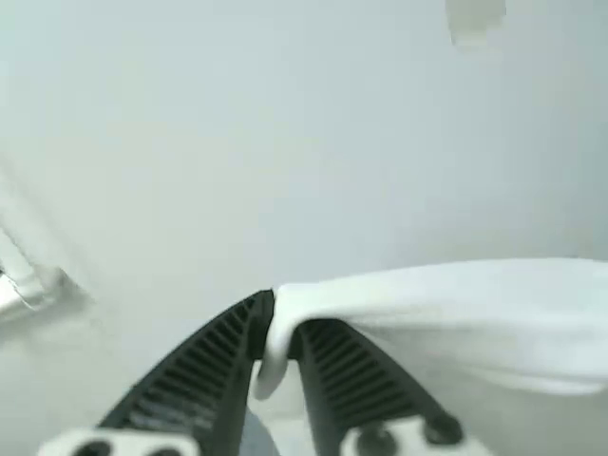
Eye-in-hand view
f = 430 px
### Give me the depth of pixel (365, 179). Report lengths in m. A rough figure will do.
0.53 meters

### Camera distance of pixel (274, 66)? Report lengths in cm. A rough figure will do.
47 centimeters

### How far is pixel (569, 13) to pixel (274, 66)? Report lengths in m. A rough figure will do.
0.33 meters

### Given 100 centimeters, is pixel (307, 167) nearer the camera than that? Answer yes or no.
yes

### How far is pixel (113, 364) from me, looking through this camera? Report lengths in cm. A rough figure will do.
61 centimeters

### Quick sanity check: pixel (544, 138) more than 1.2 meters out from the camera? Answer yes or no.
no

